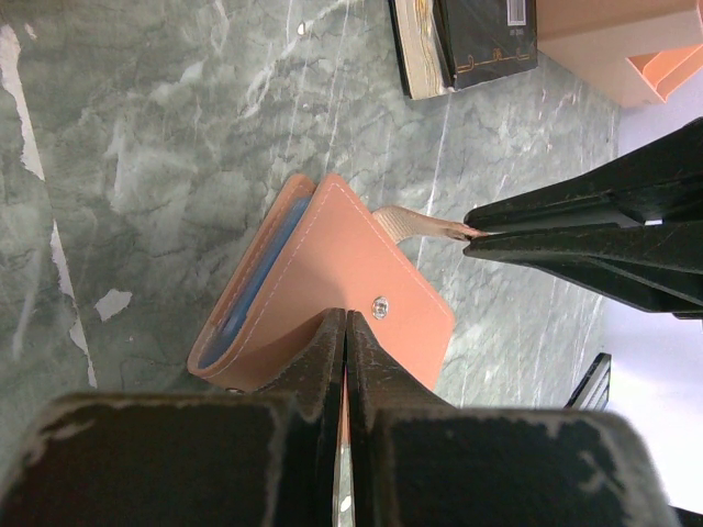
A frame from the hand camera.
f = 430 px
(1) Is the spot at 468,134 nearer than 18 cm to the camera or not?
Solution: no
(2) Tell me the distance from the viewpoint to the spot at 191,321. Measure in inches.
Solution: 5 in
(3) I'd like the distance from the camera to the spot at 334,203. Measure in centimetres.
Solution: 14 cm
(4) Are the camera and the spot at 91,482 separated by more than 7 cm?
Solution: no
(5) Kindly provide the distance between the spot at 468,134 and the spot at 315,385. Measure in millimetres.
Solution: 196 mm
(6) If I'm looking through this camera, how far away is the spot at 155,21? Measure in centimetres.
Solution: 11 cm
